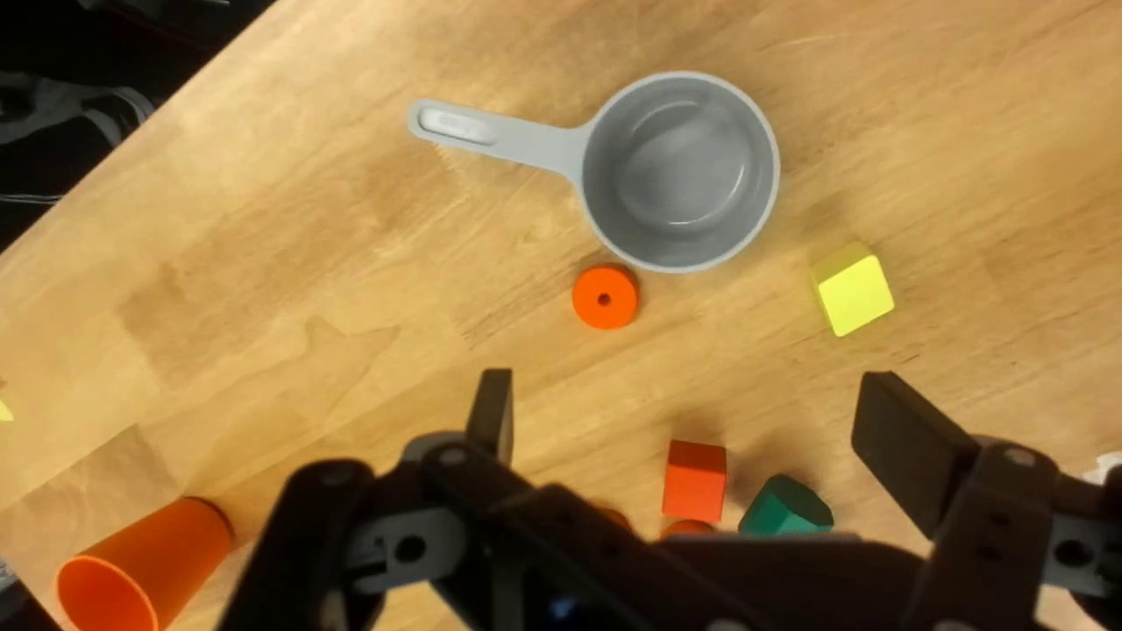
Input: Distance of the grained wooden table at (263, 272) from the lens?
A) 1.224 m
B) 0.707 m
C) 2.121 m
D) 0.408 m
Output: D) 0.408 m
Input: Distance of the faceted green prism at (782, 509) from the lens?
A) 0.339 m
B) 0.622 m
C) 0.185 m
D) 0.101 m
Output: A) 0.339 m
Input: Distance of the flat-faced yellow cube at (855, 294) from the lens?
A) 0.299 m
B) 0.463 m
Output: A) 0.299 m
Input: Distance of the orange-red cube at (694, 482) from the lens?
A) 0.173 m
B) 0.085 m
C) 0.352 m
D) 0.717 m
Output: C) 0.352 m
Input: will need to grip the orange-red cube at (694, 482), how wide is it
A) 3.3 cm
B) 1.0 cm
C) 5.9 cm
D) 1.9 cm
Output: A) 3.3 cm
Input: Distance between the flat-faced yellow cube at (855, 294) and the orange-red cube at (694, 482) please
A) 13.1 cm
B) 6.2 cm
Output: A) 13.1 cm
